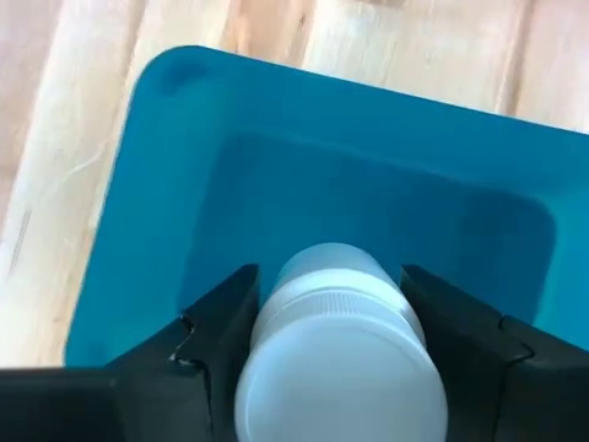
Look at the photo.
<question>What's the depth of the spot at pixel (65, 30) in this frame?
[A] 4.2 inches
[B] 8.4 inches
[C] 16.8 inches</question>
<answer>B</answer>
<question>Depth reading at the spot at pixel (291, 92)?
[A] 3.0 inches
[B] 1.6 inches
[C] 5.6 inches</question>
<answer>C</answer>
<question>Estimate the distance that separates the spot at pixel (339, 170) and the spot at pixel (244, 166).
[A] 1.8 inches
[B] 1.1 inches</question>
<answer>A</answer>
